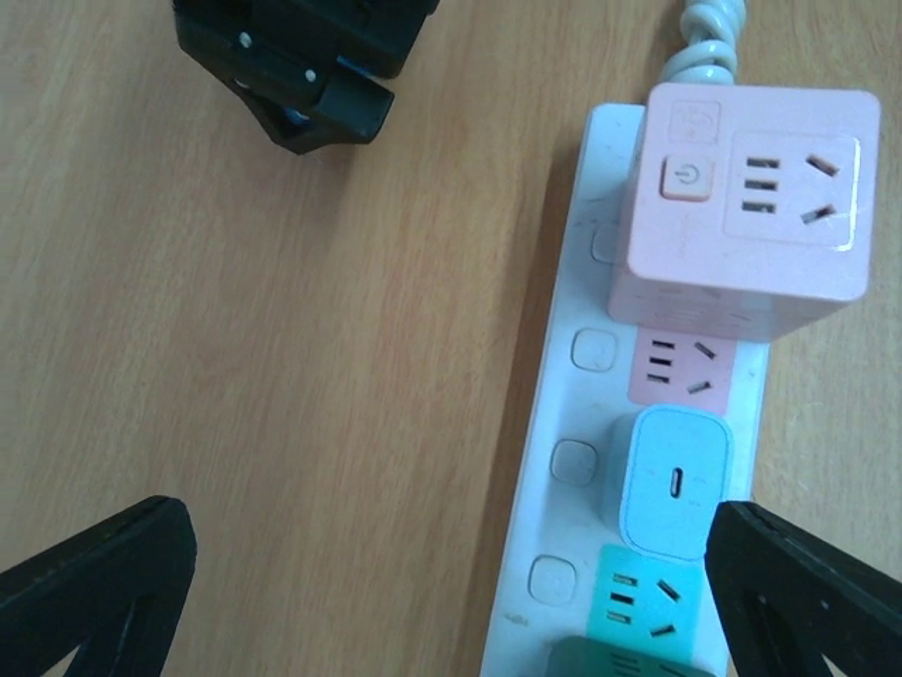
Q: Would you disagree or agree that, from the camera's view, the pink cube adapter is not on the gripper's left?
[a] disagree
[b] agree
A: b
Q: Which side edge, left or right, could the pale blue charger reach only after the longer sideways trip?
[a] left
[b] right
A: a
Q: Select false or true: the power strip is to the right of the pink cube adapter.
[a] false
[b] true
A: a
Q: Tearing strips off a print of this image starting at its bottom, which of the pink socket near (684, 367) or the pale blue charger is torn away first?
[a] the pink socket
[b] the pale blue charger
A: b
Q: To move the pale blue charger farther from the frame's centre, would a right or left pan of the camera help?
[a] left
[b] right
A: a
Q: Which way should the gripper move sideways to bump into the teal socket near (634, 600), left or right, from the camera's view?
[a] left
[b] right
A: b
